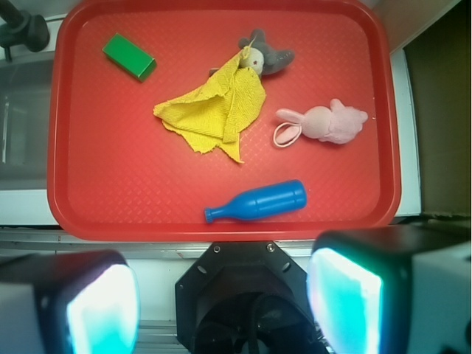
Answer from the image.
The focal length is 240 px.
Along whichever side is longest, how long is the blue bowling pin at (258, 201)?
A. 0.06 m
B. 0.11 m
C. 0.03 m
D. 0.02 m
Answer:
B
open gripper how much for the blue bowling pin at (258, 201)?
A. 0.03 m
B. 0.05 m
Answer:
A
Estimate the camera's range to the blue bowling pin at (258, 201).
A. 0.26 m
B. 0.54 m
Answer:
A
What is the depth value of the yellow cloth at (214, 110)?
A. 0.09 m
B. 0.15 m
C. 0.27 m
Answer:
C
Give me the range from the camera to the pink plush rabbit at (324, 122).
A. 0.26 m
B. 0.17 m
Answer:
A
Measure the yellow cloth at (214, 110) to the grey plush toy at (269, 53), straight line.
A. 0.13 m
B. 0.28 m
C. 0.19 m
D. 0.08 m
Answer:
D
